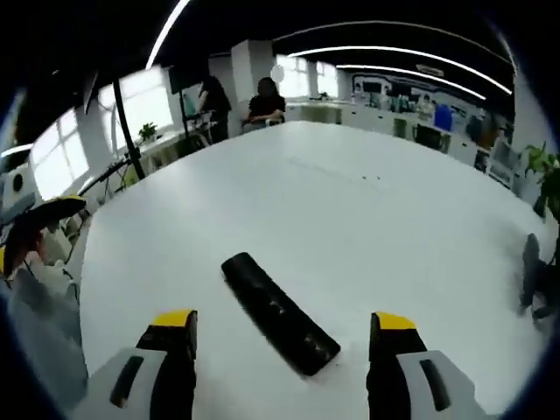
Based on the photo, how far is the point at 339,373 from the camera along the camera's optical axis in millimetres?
108

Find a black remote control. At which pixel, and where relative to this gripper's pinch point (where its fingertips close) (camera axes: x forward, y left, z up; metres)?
(280, 313), offset (0.018, 0.012, -0.022)

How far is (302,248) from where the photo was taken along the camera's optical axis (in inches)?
8.81

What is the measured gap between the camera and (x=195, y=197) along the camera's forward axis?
36.3cm

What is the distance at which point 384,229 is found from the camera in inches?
9.11

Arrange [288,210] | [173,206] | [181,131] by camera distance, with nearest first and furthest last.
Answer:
[288,210], [173,206], [181,131]

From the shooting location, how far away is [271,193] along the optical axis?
33.4cm

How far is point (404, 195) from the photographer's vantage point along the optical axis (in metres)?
0.293

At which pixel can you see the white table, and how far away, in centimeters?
[376,227], 23.7 centimeters

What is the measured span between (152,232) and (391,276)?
38.4 centimetres

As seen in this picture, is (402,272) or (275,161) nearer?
(402,272)

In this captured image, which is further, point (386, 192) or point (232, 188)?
point (232, 188)

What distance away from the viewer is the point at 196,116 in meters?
1.426

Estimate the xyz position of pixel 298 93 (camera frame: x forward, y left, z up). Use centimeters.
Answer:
(374.2, -43.3, 326.4)

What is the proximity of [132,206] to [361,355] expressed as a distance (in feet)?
1.895

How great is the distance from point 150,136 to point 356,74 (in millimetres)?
5145

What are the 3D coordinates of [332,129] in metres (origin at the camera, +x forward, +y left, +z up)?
(0.783, -0.249, 0.459)

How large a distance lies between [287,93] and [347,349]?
475.2cm

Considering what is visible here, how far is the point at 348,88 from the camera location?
13.031ft
